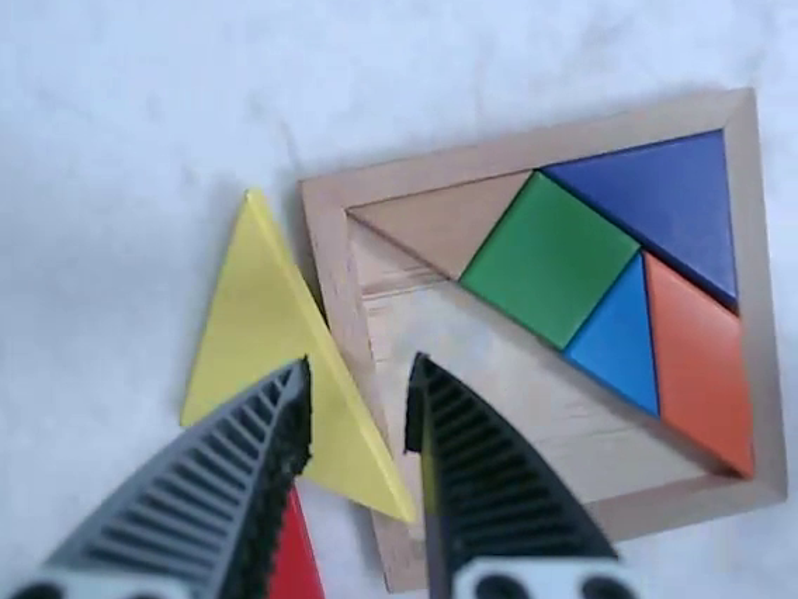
Relative to the square wooden tray @ (517, 158), the dark blue triangle @ (665, 205) is on the right in the image.
Since the wood-coloured triangle @ (440, 220) won't move, the dark blue triangle @ (665, 205) must go to the left in the image to meet it.
Measured along the camera's axes, the move that sends the wood-coloured triangle @ (440, 220) to where the light blue triangle @ (616, 339) is comes to 47 mm to the right, 31 mm down and 4 mm forward.
